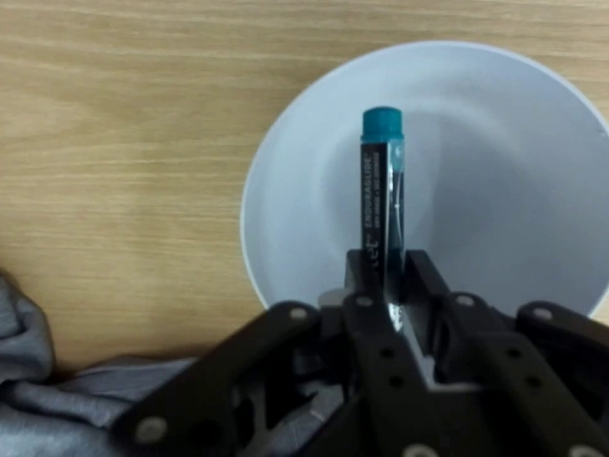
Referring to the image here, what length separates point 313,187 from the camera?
0.870 ft

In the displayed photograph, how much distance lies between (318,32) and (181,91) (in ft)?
0.271

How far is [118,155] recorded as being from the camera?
0.919ft

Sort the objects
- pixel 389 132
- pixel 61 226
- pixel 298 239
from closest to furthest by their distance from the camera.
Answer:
pixel 389 132 → pixel 298 239 → pixel 61 226

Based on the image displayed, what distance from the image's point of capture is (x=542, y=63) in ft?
0.771

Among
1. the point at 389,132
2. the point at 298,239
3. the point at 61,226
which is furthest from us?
the point at 61,226

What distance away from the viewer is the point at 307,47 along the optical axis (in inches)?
9.65

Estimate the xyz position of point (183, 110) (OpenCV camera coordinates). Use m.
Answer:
(-0.069, -0.067, 0.265)

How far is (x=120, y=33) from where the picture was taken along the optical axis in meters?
0.253

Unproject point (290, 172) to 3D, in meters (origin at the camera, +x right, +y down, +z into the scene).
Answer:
(-0.007, -0.029, 0.240)

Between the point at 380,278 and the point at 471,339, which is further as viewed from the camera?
the point at 380,278

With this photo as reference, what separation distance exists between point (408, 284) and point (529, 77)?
10.1 cm

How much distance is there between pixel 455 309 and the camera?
123 millimetres

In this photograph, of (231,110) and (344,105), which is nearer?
(344,105)

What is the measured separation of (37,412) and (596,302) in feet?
1.141

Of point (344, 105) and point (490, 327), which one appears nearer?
point (490, 327)

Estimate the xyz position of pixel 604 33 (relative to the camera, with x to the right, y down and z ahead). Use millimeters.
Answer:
(144, -94, 226)

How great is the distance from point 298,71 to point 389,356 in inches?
7.52

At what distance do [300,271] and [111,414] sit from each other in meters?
0.193

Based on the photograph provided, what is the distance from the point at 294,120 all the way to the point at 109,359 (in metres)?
0.245

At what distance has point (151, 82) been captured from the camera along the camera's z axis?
0.261 m

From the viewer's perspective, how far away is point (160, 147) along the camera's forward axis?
0.276 m

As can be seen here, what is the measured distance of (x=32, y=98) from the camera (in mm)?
272
